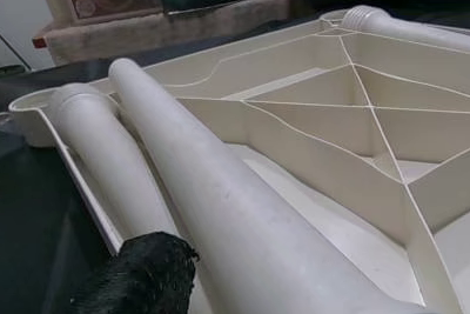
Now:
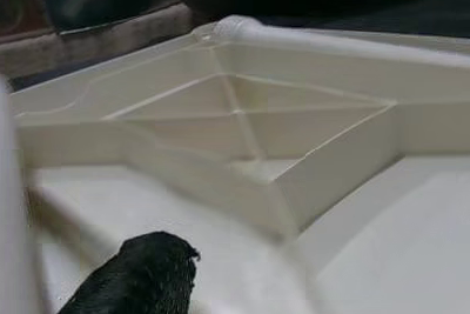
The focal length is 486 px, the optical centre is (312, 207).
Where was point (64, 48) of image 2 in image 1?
[169, 28]
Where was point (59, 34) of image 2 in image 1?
[166, 14]
